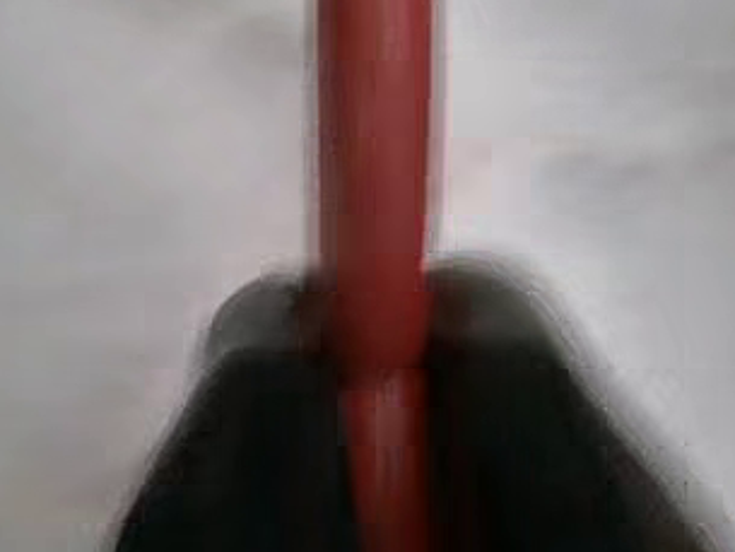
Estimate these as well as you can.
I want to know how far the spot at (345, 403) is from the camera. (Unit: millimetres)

75

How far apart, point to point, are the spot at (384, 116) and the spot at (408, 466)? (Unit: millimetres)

26

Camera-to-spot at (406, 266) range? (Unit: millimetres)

76

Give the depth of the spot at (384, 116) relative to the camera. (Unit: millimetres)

73

